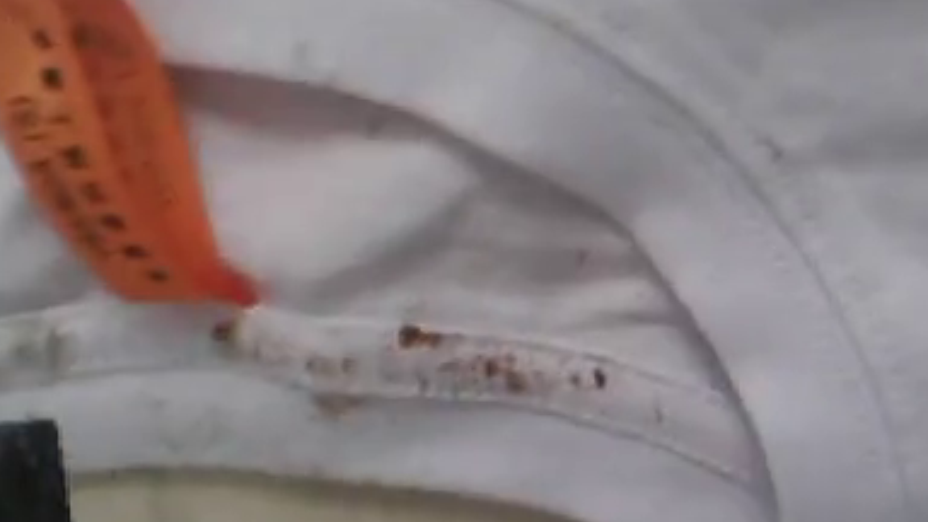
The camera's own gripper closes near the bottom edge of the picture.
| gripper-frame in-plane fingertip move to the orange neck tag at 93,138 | 5 centimetres to the left, 3 centimetres up |
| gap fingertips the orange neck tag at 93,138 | 7 centimetres |
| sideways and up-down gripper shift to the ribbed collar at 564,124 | 0 centimetres to the right, 3 centimetres up |
